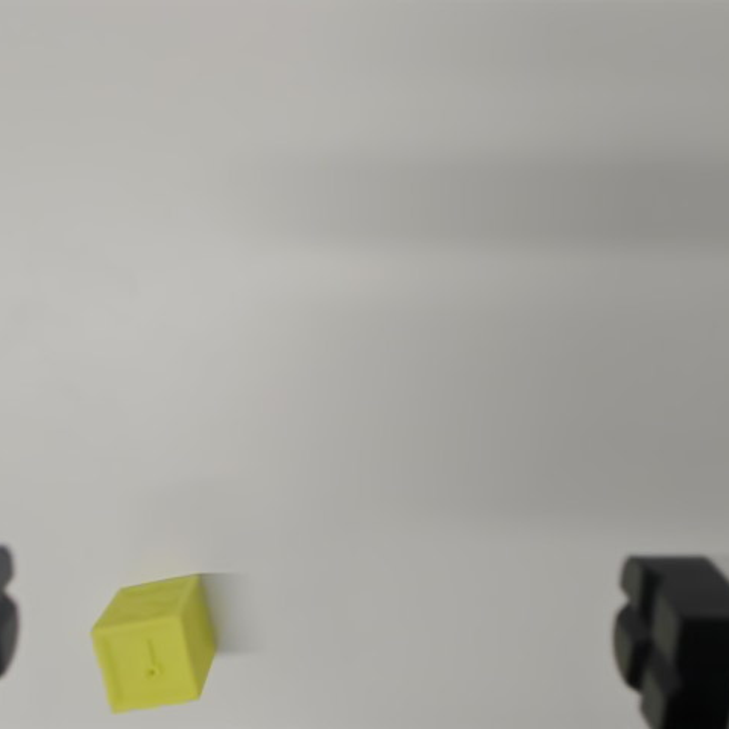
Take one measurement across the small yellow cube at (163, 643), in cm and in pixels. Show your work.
Physical size ≈ 7.6 cm
Endpoints: (97, 656), (216, 633)
Apparent size = √((216 - 97)² + (656 - 633)²) = 121 px
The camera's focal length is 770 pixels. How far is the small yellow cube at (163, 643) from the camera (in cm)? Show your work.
Distance = focal length × physical size / apparent size = 770 × 7.6 / 121 = 48.4 cm
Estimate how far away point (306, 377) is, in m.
0.470
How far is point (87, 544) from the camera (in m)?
0.492
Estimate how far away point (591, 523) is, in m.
0.482
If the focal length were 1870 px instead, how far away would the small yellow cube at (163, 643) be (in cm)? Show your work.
Distance = focal length × physical size / apparent size = 1870 × 7.6 / 121 = 117.5 cm
